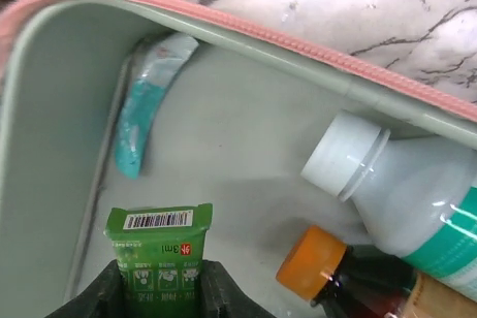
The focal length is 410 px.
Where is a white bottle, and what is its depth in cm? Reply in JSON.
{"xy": [433, 198], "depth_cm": 12.5}
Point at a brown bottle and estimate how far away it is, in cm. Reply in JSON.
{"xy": [373, 296], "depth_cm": 14.7}
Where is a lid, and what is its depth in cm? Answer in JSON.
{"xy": [316, 255], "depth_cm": 15.6}
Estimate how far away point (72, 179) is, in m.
0.196
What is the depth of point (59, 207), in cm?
19.7
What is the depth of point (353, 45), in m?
0.164
